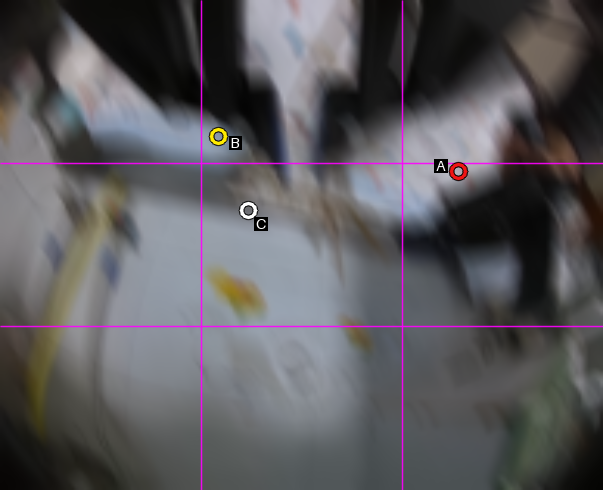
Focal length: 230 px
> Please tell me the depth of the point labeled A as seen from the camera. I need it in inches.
17.3 inches.
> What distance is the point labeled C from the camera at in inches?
17.5 inches.
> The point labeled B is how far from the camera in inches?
16.0 inches.
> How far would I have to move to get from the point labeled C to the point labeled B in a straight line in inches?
6.4 inches.
